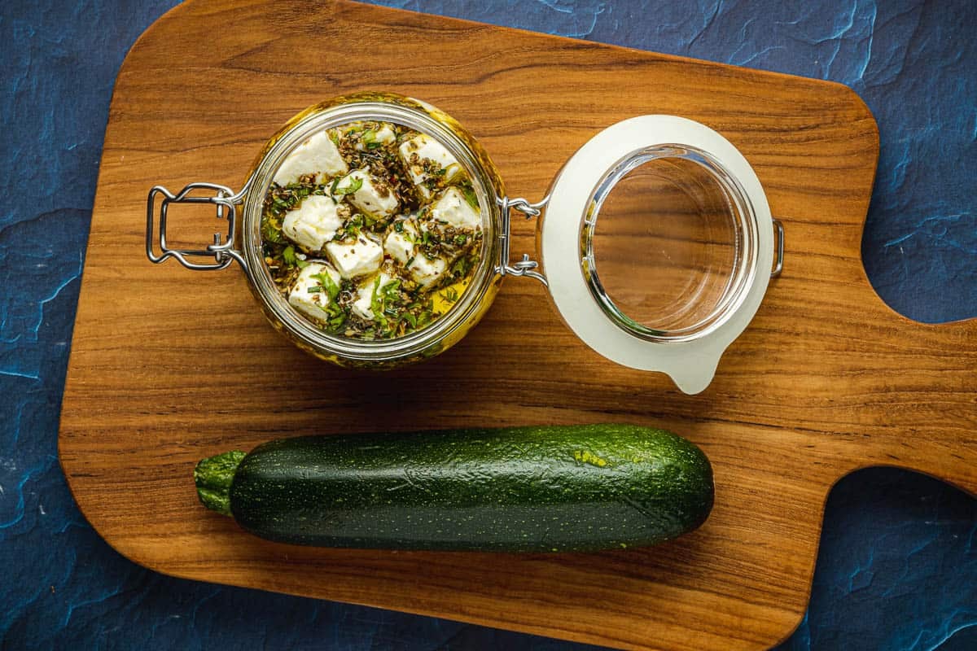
> Which of the open glass jar at [590, 268] and the spot at [972, 464] is at the front, depth-wise?
The open glass jar at [590, 268]
> Estimate the distance between the camera and the wire bail closure at [220, 239].
Approx. 15.0 in
> What's the distance from my viewpoint to the jar lid at [659, 246]?
Approx. 15.9 in
> Less than 6.3 in from the camera: is that where the green zucchini at [467, 487] is?
Nope
> Where along the depth axis is the white feta cheese cube at [312, 161], counting from the camera?
Approx. 14.1 in
> camera to the spot at [421, 238] distance pls
Approx. 14.2 in
> depth of the spot at [478, 366]
Approx. 16.8 in
